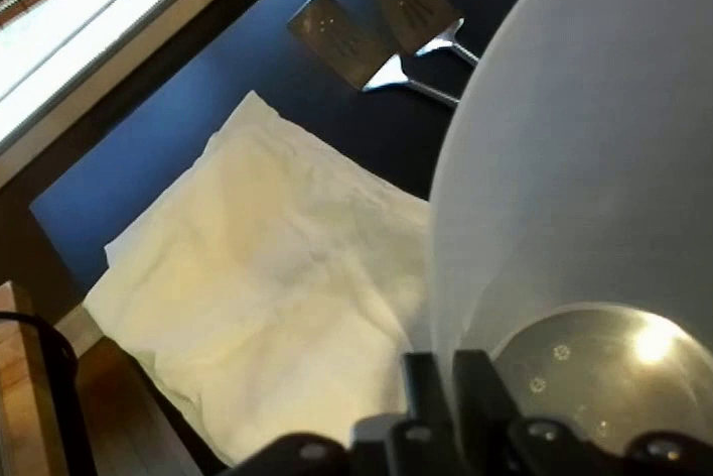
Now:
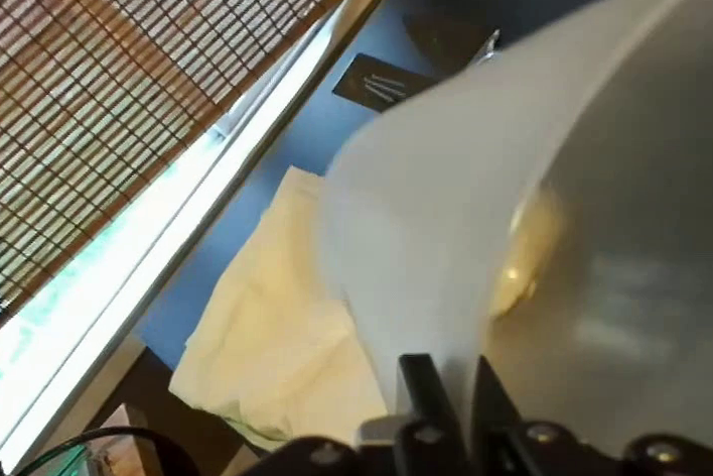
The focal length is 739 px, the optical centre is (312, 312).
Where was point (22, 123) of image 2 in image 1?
out of view
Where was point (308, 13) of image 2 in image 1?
out of view
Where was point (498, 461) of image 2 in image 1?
on the gripper
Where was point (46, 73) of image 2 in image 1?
out of view
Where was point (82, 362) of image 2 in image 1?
out of view
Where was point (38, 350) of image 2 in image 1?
out of view
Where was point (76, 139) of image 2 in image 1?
out of view
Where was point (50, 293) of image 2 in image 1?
out of view
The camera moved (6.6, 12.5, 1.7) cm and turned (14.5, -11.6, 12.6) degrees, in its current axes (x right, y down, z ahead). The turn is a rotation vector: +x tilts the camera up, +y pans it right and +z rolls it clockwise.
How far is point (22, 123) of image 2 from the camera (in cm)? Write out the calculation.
Match in image 1: out of view, so can't triangulate
Depth ≈ 124.6 cm
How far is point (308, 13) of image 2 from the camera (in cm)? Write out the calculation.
Match in image 1: out of view, so can't triangulate
Depth ≈ 140.7 cm
